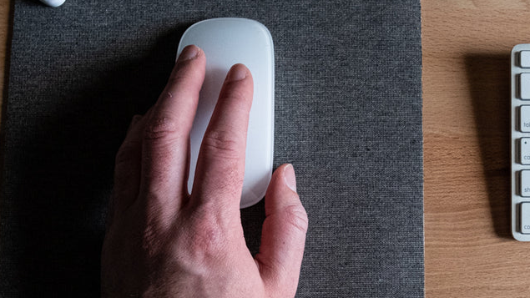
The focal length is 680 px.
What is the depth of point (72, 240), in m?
0.403
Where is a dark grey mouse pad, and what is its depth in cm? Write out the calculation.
Location: (312, 133)
Edges: (1, 154), (421, 146)
Span in pixels = sqrt((421 - 1)^2 + (154 - 146)^2) = 420 px
Actual span ≈ 25.4 cm
Distance from the camera = focal length * actual span / span in pixels = 680 * 25.4 / 420 = 41.1 cm
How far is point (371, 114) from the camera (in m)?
0.411
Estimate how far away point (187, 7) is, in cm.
41.9
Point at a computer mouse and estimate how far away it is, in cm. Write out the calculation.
Location: (260, 117)
Edges: (226, 17), (254, 204)
Span in pixels = sqrt((254 - 226)^2 + (204 - 17)^2) = 189 px
Actual span ≈ 10.9 cm
Distance from the camera = focal length * actual span / span in pixels = 680 * 10.9 / 189 = 39.2 cm
